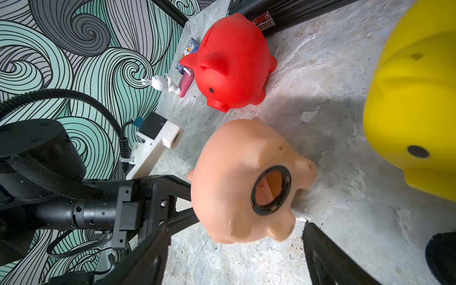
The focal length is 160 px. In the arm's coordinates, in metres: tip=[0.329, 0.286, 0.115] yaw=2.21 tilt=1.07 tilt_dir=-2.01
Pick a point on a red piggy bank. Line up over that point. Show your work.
Red piggy bank: pixel (234, 62)
Spot straight below the gripper: (277, 227)
Gap right in the image ≈ -0.021 m
Gap up in the image ≈ 0.168 m
Image right, in the arm's axes = (cos(yaw), sin(yaw)) = (cos(2.21), sin(2.21)) = (-0.597, 0.803)
Image up, in the arm's axes = (-sin(yaw), cos(yaw)) = (-0.803, -0.597)
Move = gap right × image right + gap up × image up = -0.021 × (-0.597, 0.803) + 0.168 × (-0.803, -0.597) = (-0.122, -0.117) m
New position = tip + move = (0.329, 0.286) + (-0.122, -0.117) = (0.207, 0.169) m
Length of the move = √((-0.122)² + (-0.117)²) = 0.169 m
Lined up before moving (within 0.02 m)? 0.169 ≥ 0.02, so no
